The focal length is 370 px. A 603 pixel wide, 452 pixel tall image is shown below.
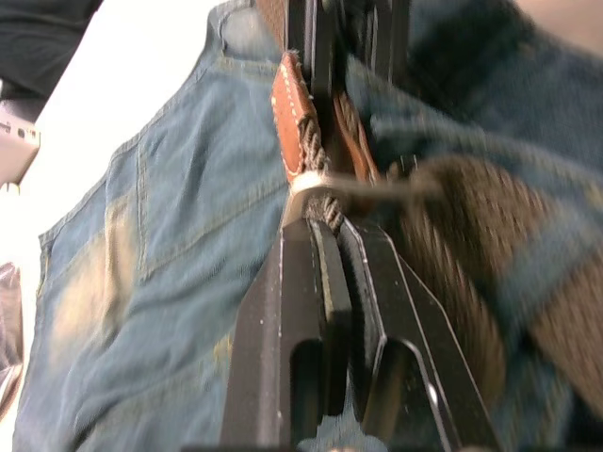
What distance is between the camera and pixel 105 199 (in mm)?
400

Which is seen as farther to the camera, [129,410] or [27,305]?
[27,305]

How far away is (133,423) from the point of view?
0.243m

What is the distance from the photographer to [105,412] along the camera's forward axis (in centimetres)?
26.3

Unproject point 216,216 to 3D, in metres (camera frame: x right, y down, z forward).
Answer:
(-0.060, -0.006, 0.263)

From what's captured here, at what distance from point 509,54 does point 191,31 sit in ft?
1.120

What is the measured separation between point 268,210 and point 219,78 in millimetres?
155

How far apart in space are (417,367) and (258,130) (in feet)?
0.737

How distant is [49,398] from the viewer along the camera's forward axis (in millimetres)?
338

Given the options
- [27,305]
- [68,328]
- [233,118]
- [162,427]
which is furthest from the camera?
[27,305]

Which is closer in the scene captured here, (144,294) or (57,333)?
(144,294)

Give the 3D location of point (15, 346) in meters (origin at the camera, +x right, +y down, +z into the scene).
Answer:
(-0.332, 0.143, 0.424)

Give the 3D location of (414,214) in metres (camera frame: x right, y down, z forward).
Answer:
(0.030, -0.003, 0.098)

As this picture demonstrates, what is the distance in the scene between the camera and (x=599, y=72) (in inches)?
5.38

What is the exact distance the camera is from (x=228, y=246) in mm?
245

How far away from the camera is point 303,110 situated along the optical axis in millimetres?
103

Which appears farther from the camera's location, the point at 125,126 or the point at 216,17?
the point at 125,126

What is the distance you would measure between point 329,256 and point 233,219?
0.184m

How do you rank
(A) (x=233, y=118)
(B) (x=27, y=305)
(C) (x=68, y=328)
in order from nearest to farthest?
1. (A) (x=233, y=118)
2. (C) (x=68, y=328)
3. (B) (x=27, y=305)

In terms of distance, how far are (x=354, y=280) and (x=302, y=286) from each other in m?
0.011

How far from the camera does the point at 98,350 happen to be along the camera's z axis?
0.997ft

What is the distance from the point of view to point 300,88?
0.109 meters

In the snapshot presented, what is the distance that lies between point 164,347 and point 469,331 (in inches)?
8.69
